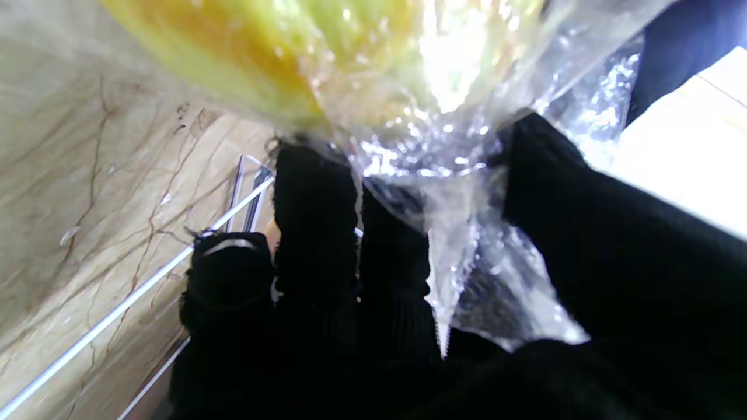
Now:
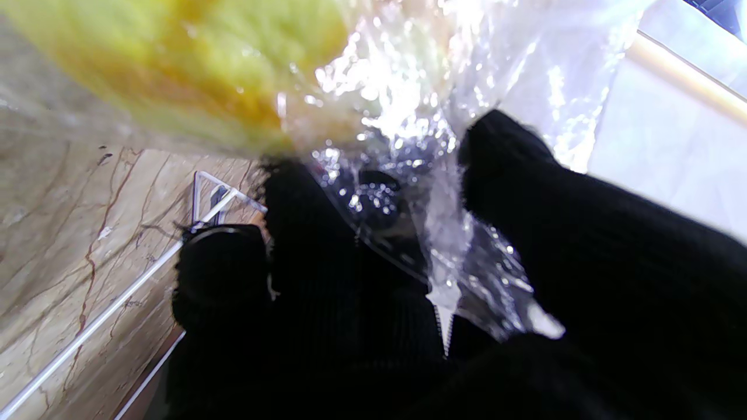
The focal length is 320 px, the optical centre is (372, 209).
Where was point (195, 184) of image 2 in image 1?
[240, 167]
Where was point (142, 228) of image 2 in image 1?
[193, 201]
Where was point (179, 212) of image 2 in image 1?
[223, 192]
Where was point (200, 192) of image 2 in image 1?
[243, 175]
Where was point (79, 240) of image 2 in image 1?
[147, 201]
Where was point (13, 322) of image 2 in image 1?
[87, 269]
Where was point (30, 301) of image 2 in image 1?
[102, 252]
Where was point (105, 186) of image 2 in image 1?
[175, 154]
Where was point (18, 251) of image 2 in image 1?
[105, 201]
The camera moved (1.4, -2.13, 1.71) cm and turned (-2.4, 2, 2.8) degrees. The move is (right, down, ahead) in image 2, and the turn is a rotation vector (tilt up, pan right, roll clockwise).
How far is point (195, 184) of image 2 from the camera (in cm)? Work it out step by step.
In image 1: (240, 167)
Lens distortion: small
With the camera's turn undone = (240, 167) rotated by (2.4, -2, -2.8) degrees = (224, 159)
Shift in x = 224 − 195 = 29 px
Pixels from centre = 224 − 372 = -148 px
Depth = (focal length × move right − pixels from centre × move ahead) ÷ shift = (320 × 1.4 − (-148) × 1.71) ÷ 29 = (448 − (-253.08)) ÷ 29 = 701.08 ÷ 29 = 24.2 cm
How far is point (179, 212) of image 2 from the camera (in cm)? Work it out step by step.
In image 1: (223, 192)
Lens distortion: small
With the camera's turn undone = (223, 192) rotated by (2.4, -2, -2.8) degrees = (208, 186)
Shift in x = 208 − 179 = 29 px
Pixels from centre = 208 − 372 = -164 px
Depth = (focal length × move right − pixels from centre × move ahead) ÷ shift = (320 × 1.4 − (-164) × 1.71) ÷ 29 = (448 − (-280.44)) ÷ 29 = 728.44 ÷ 29 = 25.1 cm
